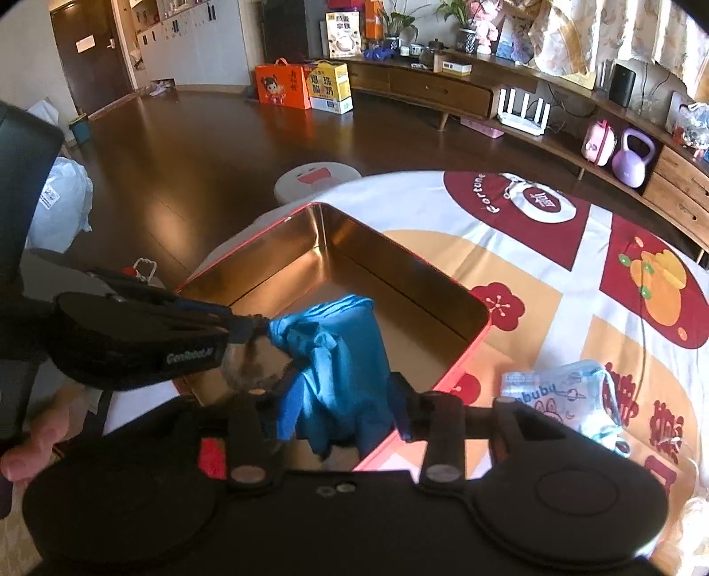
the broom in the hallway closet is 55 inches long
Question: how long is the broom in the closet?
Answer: the broom is 55 inches long.

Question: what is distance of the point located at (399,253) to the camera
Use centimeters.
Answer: 24.5 centimeters

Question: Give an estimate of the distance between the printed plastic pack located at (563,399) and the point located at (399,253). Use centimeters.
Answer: 16.8 centimeters

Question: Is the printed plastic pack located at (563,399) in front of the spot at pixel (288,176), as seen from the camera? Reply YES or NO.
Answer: YES

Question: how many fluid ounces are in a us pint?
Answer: there are 16 us fluid ounces in a us pint.

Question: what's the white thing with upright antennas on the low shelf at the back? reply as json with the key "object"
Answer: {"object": "wifi router"}

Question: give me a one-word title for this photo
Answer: tidying

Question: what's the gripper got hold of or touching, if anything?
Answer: a blue cloth

